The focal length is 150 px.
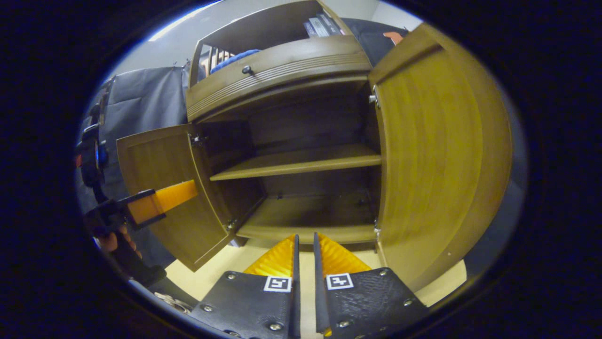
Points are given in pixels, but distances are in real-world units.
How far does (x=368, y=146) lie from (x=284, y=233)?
0.456m

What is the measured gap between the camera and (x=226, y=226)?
510 millimetres

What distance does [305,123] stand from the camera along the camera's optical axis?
63.0 centimetres

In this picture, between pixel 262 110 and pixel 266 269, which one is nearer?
pixel 266 269

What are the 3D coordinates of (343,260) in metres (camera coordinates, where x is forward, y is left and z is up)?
(0.088, -0.030, -0.071)

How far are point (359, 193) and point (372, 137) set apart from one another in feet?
1.248

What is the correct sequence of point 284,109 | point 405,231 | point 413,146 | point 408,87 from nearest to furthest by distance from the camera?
point 408,87 < point 413,146 < point 405,231 < point 284,109

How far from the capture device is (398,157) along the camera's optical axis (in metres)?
0.219

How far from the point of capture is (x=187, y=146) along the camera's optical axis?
1.214 ft

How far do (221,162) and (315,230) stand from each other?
0.458m

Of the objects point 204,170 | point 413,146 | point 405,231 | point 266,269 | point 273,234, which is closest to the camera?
point 266,269

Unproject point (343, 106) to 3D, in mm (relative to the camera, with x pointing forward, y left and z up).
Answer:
(561, -179, 320)

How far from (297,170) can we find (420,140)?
0.261 metres

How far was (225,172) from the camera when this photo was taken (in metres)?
0.495

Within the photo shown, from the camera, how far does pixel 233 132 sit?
24.05 inches

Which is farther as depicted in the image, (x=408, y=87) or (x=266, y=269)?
(x=408, y=87)

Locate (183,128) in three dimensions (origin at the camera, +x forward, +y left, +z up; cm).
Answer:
(34.6, 36.8, 16.0)

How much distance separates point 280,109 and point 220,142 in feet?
1.020

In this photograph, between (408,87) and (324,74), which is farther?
(324,74)

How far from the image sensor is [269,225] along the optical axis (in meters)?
0.576

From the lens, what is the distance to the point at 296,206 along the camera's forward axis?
0.699m

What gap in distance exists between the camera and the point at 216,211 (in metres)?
0.474

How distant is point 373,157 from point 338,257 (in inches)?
11.64
